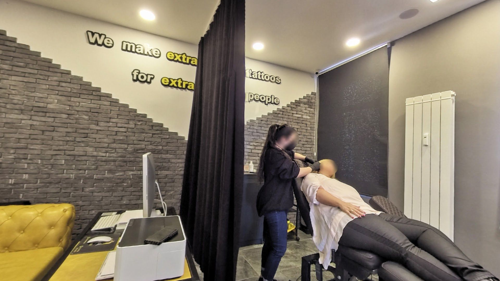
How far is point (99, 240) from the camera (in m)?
1.408
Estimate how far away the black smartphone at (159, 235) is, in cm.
102.1
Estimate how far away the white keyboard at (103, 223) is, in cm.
173.5
